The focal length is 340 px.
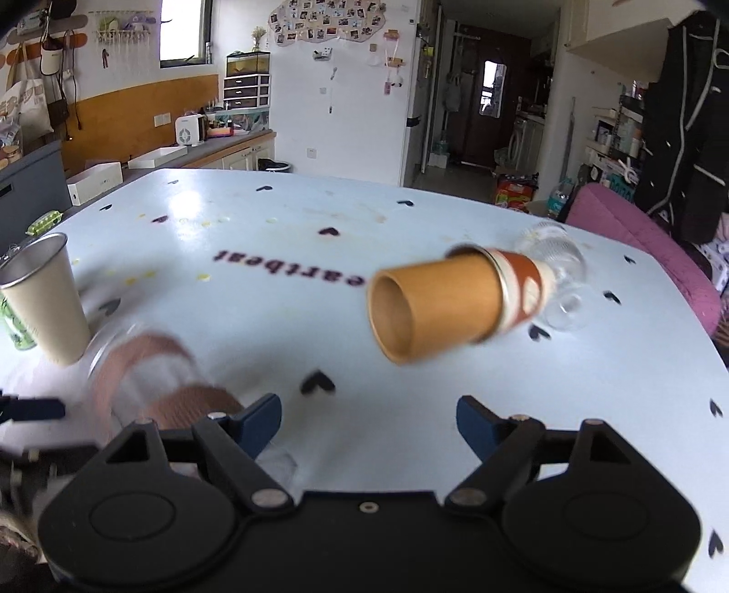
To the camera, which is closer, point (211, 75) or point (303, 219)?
point (303, 219)

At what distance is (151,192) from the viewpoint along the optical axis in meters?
0.55

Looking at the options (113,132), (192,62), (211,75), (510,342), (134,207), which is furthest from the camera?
(211,75)

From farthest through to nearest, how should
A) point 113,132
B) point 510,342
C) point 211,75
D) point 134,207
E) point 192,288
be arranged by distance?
point 211,75
point 113,132
point 134,207
point 192,288
point 510,342

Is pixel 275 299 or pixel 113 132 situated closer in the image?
pixel 275 299

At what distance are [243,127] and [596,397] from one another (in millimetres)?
2630

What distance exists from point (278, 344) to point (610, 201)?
3.251 feet

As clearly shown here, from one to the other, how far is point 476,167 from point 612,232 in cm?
356.7

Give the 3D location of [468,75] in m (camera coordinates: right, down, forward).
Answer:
(1.158, -2.897, 3.207)

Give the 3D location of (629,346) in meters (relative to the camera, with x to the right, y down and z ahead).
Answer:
(0.276, 0.032, 0.286)

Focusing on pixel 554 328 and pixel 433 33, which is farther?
pixel 433 33

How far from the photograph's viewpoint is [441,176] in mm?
3267

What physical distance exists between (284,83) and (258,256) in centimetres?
247.2

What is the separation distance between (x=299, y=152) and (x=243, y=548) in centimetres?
277.6

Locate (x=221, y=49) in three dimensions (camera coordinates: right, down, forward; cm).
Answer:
(-122.6, -216.9, 191.5)

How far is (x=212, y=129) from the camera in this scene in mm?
1974

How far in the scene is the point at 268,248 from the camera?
1.249 ft

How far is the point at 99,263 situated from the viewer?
339 mm

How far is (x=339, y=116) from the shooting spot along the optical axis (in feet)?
7.13

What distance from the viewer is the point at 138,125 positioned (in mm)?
1584

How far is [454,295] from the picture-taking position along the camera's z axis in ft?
0.72

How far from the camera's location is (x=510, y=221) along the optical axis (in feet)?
1.67

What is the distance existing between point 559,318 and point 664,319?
0.22m
